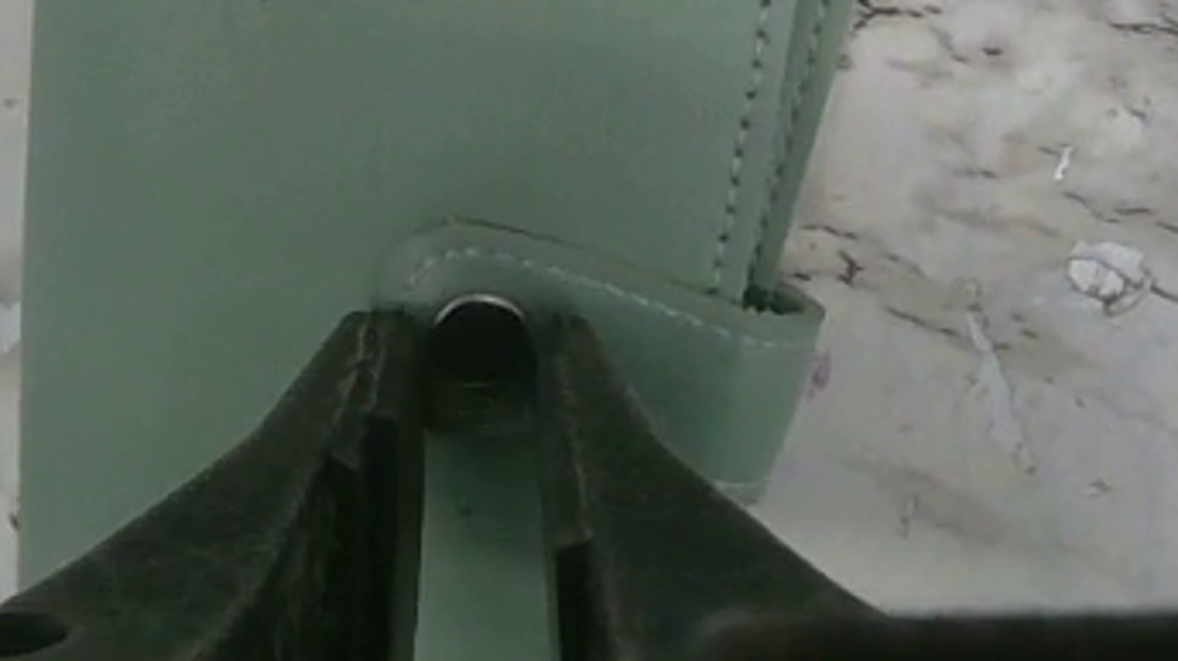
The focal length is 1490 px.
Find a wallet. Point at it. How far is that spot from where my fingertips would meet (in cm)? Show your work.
Where the fingertips would meet: at (480, 352), depth ≈ 14.9 cm
Wallet: at (436, 35), depth ≈ 14.8 cm
Ahead = object depth - fingertip depth = 14.8 - 14.9 = -0.1 cm
Right of the fingertips ≈ -0.4 cm
Down from the fingertips ≈ -3.1 cm
Total distance = √(ahead² + right² + down²) = √((-0.1)² + (-0.4)² + (-3.1)²) = 3.1 cm
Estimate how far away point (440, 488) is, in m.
0.162
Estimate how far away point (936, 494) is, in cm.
16.5
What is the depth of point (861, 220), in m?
0.155
